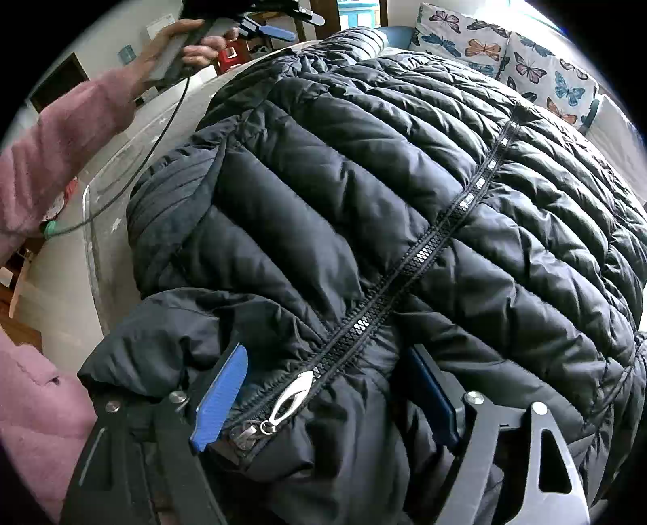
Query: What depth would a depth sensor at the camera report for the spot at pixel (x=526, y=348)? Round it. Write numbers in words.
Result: nine centimetres
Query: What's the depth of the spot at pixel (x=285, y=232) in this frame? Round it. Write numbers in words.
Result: twelve centimetres
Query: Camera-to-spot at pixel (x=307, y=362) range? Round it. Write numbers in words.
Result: eleven centimetres
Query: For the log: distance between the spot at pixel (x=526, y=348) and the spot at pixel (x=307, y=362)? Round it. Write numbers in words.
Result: eleven centimetres
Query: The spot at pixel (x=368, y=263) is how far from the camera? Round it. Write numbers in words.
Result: twelve centimetres
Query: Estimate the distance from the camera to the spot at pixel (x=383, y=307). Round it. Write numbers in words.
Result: eleven centimetres
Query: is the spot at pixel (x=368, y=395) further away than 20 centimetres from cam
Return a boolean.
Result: false
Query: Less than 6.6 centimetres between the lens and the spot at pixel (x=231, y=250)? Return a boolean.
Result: false
